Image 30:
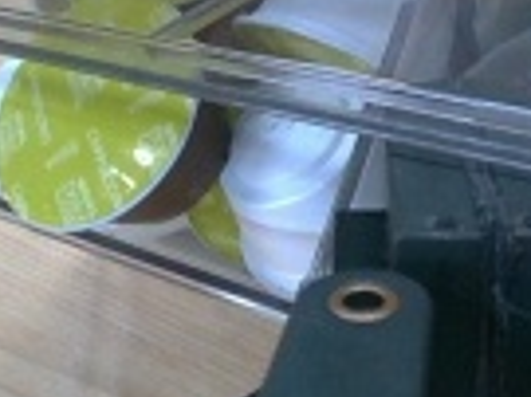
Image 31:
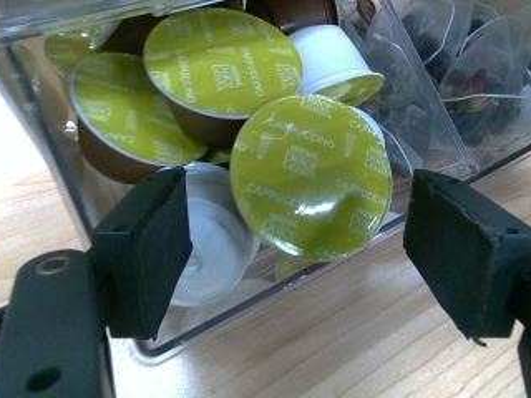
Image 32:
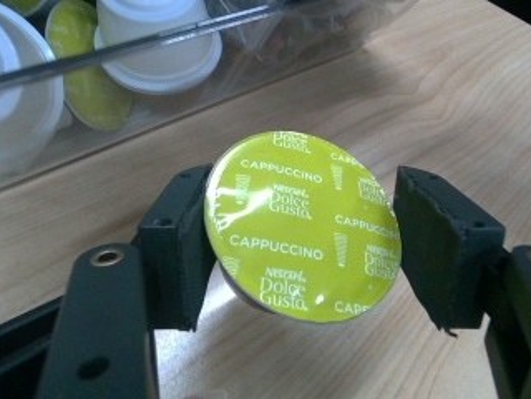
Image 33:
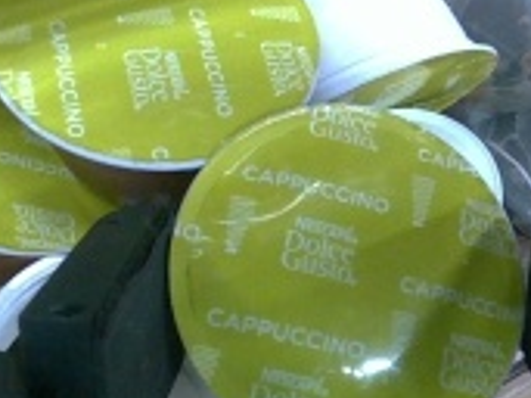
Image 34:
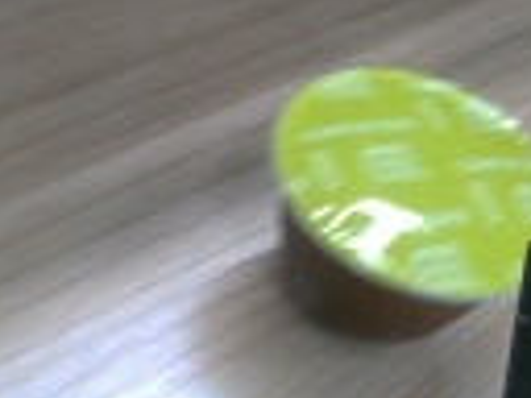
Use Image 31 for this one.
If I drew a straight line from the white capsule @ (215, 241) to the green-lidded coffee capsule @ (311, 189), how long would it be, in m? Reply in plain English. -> I'd say 0.034 meters.
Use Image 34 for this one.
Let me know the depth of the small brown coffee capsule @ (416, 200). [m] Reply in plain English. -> I'd estimate 0.157 meters.
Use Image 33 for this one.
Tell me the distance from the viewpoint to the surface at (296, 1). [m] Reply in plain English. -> 0.120 meters or so.
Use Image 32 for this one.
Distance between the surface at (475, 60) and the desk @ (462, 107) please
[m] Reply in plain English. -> They're about 0.066 meters apart.
